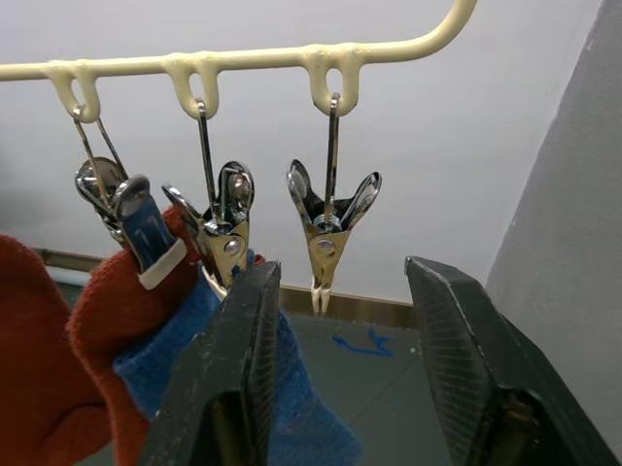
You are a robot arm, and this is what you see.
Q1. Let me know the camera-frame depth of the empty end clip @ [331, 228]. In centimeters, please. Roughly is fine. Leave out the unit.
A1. 14

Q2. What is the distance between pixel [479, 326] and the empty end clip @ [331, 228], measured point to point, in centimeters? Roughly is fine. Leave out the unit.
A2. 8

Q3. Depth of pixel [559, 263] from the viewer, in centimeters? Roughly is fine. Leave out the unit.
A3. 69

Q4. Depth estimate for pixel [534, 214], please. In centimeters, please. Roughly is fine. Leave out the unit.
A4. 76

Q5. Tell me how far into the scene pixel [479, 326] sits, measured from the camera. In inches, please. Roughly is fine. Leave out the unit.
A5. 3

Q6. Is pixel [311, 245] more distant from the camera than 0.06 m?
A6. yes

